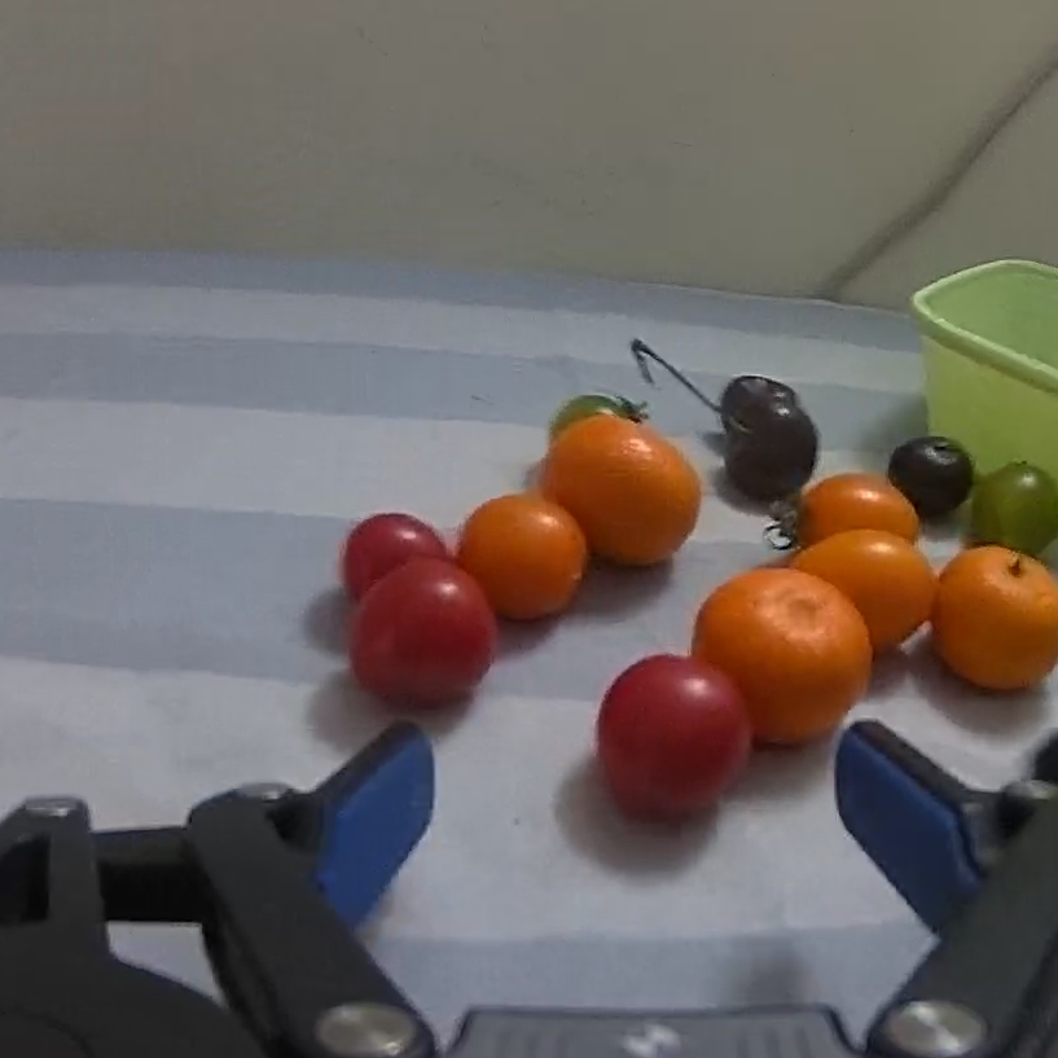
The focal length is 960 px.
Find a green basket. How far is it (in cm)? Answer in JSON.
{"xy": [1026, 373], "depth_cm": 28.6}
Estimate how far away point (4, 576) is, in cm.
19.6
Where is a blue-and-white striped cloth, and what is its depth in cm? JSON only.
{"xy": [12, 543], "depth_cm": 20.7}
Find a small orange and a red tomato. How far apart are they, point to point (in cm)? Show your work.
Small orange: pixel (522, 548), depth ≈ 21.2 cm
Red tomato: pixel (674, 718), depth ≈ 17.1 cm
Offset across the image ≈ 4.4 cm
Depth offset = 21.2 - 17.1 = 4.1 cm
Distance = √(offset across the image² + depth offset²) = √(4.4² + 4.1²) = 6.0 cm
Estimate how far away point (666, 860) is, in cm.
17.1
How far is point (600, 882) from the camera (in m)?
0.164
